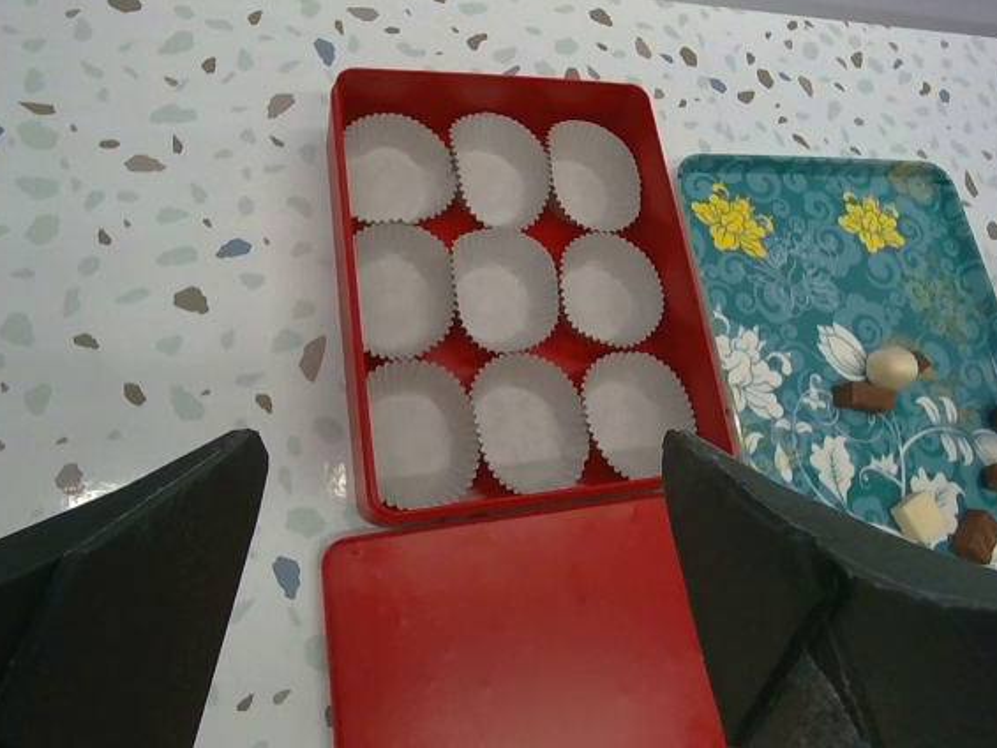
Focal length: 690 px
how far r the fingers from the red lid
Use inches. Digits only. 10.5
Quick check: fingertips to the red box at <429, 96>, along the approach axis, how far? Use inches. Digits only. 12.1
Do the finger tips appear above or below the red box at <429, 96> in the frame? below
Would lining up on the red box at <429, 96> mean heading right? nope
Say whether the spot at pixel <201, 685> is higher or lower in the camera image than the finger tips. lower
